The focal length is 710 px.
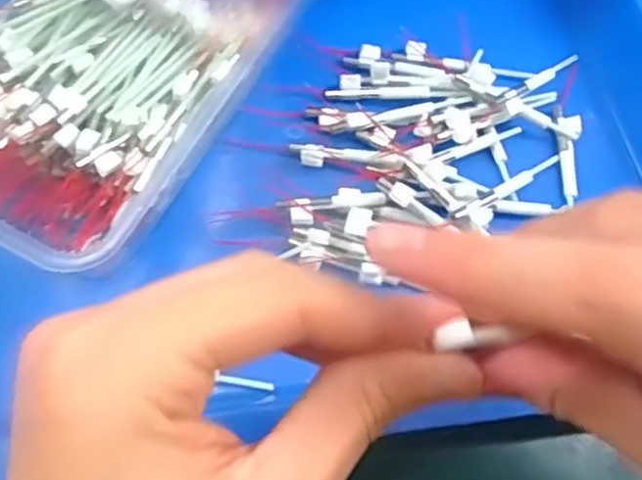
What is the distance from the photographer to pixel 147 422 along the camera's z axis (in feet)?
0.403

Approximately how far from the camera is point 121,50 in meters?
0.270

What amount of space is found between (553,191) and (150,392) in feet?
0.742

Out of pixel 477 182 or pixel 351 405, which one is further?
pixel 477 182

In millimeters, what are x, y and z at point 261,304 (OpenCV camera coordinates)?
(-12, 12, 138)

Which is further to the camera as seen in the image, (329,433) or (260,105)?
(260,105)

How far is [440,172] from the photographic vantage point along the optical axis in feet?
0.957

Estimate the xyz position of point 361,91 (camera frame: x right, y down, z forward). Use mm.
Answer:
(17, -65, 313)

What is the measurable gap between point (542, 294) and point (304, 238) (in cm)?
16.0

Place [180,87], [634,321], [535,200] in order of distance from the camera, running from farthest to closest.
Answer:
[535,200], [180,87], [634,321]

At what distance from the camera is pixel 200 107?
0.837 feet

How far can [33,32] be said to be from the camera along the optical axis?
259 mm

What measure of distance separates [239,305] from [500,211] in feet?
0.597

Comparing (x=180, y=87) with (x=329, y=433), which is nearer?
(x=329, y=433)

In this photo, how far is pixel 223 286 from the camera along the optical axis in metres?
0.140

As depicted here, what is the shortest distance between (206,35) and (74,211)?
0.085 m

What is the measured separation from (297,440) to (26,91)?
177mm

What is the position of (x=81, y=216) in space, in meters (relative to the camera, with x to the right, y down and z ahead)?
(-0.093, -0.009, 0.269)

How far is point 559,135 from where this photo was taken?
314mm

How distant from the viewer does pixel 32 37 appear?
256mm

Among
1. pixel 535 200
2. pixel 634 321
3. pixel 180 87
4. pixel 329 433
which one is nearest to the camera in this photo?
pixel 634 321

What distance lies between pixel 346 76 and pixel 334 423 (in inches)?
7.83

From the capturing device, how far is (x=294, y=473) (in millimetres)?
141
